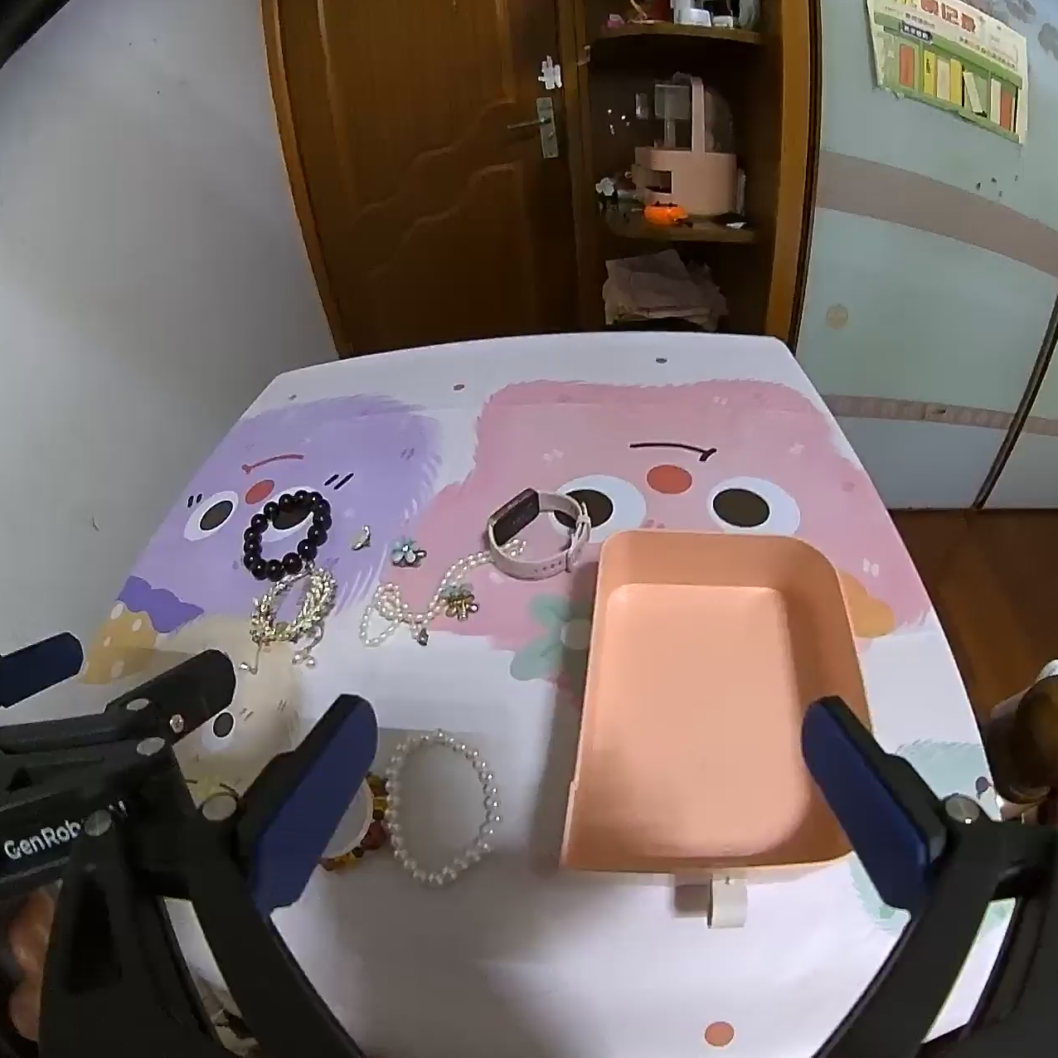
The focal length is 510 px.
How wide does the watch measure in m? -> 0.065 m
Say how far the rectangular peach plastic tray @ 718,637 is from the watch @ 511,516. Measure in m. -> 0.153 m
